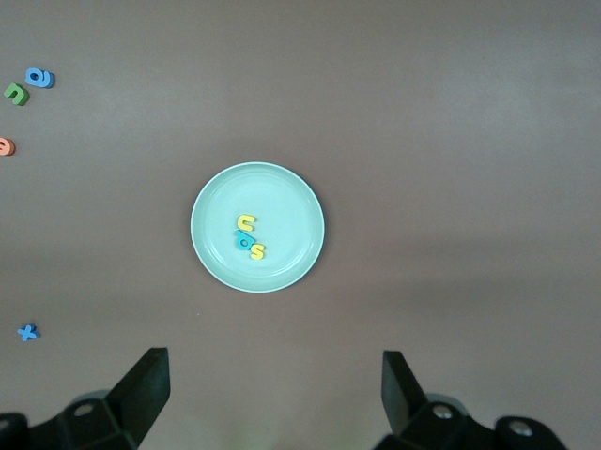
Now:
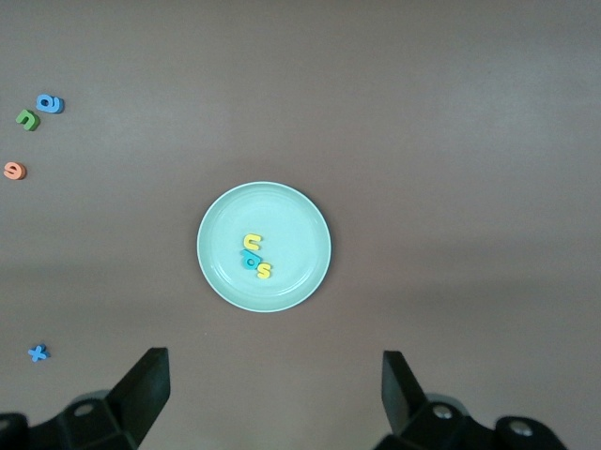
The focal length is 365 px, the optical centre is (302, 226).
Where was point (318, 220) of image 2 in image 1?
[312, 202]
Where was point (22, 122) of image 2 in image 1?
[10, 96]
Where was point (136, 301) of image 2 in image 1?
[128, 281]
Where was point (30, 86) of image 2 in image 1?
[19, 59]
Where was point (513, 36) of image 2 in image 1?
[508, 21]
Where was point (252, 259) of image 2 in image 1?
[245, 239]
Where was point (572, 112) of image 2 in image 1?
[563, 99]
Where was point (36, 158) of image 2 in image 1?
[25, 134]
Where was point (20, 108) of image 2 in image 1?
[8, 81]
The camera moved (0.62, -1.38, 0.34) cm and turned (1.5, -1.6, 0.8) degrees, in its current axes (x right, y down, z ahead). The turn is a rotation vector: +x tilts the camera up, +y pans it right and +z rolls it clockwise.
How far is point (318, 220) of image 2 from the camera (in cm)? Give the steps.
Match in image 1: (312, 202)
Lens distortion: small
Without the rotation = (312, 202) rotated by (-1.5, 1.6, -0.8) degrees = (322, 211)
Shift in y = 211 - 220 = -9 px, too small to triangulate
Estimated depth ≈ 53.6 cm
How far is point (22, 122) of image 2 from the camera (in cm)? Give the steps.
Match in image 1: (10, 96)
Lens distortion: small
Without the rotation = (10, 96) rotated by (-1.5, 1.6, -0.8) degrees = (27, 113)
Shift in y = 113 - 122 = -9 px, too small to triangulate
Estimated depth ≈ 53.0 cm
